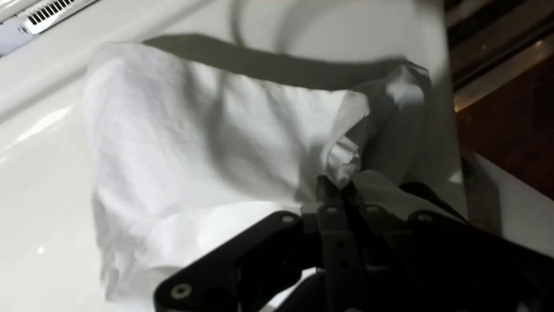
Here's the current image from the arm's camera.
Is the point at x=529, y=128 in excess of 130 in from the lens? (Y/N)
N
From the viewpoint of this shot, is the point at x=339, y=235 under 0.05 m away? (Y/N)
N
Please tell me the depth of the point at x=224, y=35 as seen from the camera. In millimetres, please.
approximately 236 mm
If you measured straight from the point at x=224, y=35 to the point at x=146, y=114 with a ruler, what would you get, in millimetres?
approximately 97 mm
